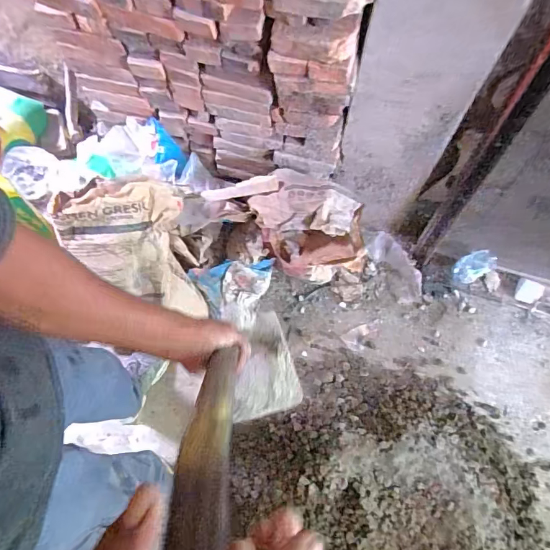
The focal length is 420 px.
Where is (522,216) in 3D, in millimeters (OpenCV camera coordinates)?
(712, -159, 1221)

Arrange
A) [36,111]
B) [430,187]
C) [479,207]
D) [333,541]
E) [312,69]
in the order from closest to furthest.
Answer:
1. [312,69]
2. [333,541]
3. [479,207]
4. [430,187]
5. [36,111]

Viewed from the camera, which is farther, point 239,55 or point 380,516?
point 380,516

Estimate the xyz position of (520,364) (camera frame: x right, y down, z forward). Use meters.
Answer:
(0.790, 0.292, 1.308)

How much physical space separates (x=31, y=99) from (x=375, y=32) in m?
1.230

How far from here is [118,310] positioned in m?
0.449

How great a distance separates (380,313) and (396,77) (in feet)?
2.286

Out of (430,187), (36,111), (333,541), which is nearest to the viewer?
(333,541)

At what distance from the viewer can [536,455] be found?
119.8 cm

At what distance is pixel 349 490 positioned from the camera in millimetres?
1086

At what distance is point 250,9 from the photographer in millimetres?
847

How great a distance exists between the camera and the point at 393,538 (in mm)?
1069

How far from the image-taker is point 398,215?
4.695ft

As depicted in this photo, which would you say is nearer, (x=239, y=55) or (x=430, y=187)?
(x=239, y=55)

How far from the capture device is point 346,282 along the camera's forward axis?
1397 mm

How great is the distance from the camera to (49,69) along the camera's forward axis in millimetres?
1444

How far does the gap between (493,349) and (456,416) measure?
0.888 feet

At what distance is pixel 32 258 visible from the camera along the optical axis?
39.6 cm

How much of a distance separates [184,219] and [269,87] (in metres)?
0.441

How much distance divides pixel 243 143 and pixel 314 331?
0.604 m

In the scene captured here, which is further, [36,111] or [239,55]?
[36,111]

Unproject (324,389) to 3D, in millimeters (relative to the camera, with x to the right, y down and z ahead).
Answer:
(155, 357, 1248)

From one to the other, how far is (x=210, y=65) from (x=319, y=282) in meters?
0.691
